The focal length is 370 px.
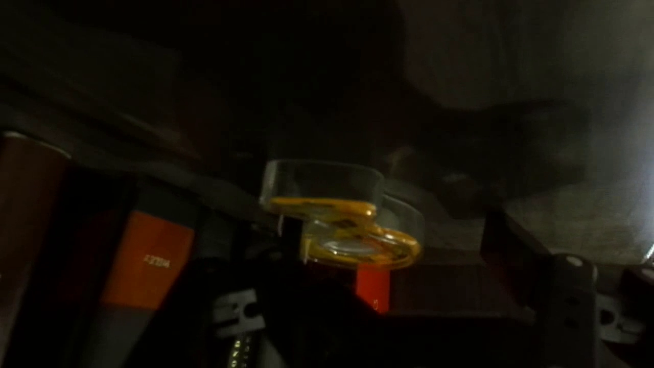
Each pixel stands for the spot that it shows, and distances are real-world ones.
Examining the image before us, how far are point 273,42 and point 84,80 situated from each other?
62 millimetres

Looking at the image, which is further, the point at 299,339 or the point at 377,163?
the point at 377,163

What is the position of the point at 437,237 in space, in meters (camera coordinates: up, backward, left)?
(-0.028, -0.198, -0.058)

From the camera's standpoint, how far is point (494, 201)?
0.476ft

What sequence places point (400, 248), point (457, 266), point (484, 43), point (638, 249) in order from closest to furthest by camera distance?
1. point (484, 43)
2. point (400, 248)
3. point (638, 249)
4. point (457, 266)

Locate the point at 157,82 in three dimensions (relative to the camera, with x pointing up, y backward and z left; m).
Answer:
(0.028, -0.102, 0.046)

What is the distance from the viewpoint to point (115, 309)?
0.14m

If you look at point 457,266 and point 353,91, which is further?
point 457,266

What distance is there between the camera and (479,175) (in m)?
0.13

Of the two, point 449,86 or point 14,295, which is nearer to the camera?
point 449,86

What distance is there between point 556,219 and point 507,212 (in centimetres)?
2.1

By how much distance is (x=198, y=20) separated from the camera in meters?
0.08

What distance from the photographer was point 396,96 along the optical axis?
91 millimetres

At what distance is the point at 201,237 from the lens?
18.4cm

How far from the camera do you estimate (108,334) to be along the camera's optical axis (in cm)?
14.2

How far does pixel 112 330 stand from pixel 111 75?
98 millimetres

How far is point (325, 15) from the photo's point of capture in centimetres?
7.3

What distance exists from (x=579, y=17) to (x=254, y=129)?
0.278 feet

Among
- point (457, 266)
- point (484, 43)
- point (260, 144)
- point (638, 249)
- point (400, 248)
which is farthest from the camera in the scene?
point (457, 266)

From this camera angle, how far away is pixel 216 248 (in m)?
0.19

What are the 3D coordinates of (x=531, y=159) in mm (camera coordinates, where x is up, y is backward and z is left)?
(7, -113, -62)

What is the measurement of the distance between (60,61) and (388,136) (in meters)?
0.09

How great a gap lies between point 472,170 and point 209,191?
0.12 metres
